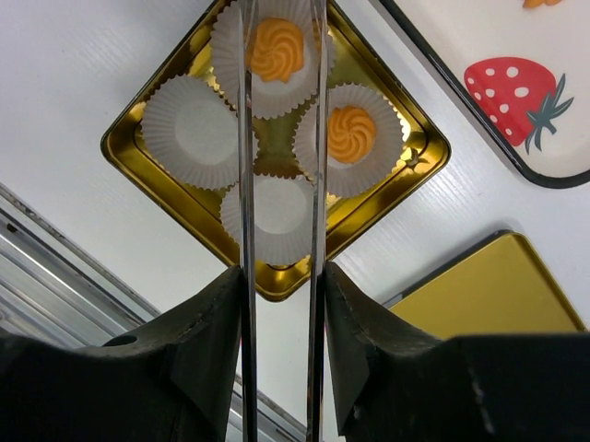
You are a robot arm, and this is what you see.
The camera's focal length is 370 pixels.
### what depth is the surface at (415, 209) at
In metres, please. Number only.
0.303

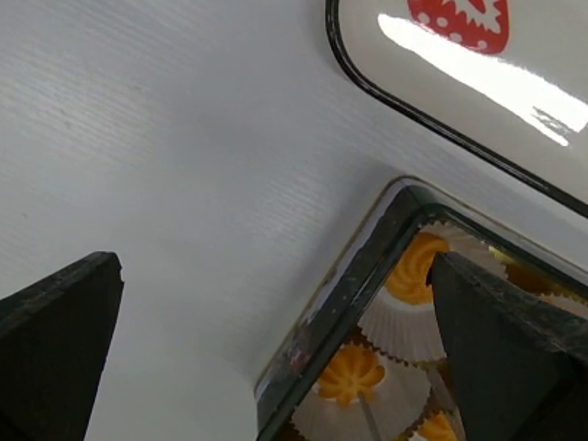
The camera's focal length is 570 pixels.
### what depth is the surface at (88, 243) at
In metres, please. Number only.
0.307

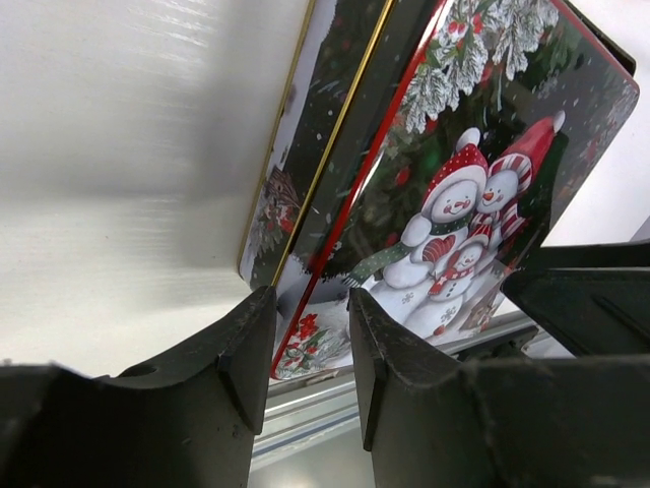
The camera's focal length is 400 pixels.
### what depth is the surface at (178, 49) at
In metres, please. Number only.
0.136

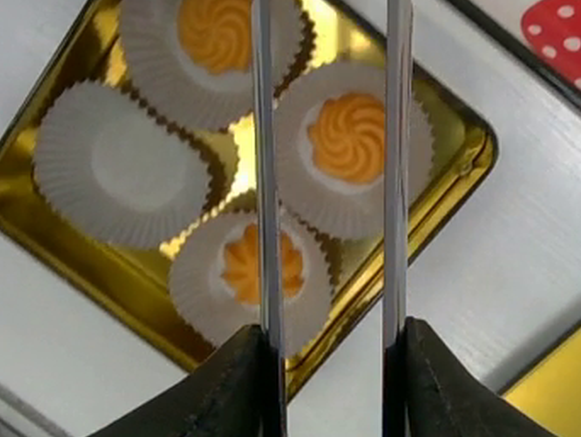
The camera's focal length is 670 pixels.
### what depth is the surface at (561, 131) at
In metres, please. Number only.
0.305

